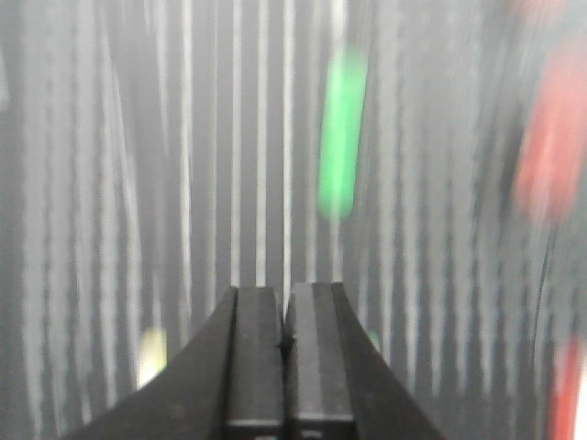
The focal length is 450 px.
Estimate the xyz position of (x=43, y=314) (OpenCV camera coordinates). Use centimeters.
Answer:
(-15.0, 7.2, 28.4)

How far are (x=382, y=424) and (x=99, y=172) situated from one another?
256mm

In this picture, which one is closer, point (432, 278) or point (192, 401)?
point (192, 401)

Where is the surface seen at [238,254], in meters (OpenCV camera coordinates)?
(-0.029, 0.036, 0.294)

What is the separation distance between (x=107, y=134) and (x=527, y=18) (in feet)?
0.88

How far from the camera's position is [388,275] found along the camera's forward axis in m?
0.29

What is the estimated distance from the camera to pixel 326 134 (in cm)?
28.6

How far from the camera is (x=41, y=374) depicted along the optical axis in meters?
0.29

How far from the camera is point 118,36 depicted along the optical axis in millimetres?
279

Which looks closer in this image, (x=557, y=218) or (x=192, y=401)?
(x=192, y=401)

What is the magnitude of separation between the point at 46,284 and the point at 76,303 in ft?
0.07

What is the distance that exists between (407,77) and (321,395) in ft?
0.83

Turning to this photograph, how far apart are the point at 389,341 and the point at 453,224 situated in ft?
0.29

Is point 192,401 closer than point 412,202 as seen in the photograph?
Yes

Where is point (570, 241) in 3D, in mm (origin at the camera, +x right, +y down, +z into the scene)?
(193, 28, 307)

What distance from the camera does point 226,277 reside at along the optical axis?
30.0cm

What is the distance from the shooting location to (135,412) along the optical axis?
0.207 ft

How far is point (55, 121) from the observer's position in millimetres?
280

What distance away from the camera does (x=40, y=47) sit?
0.28 metres

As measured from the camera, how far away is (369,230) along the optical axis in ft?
0.95

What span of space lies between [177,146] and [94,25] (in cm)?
8.8
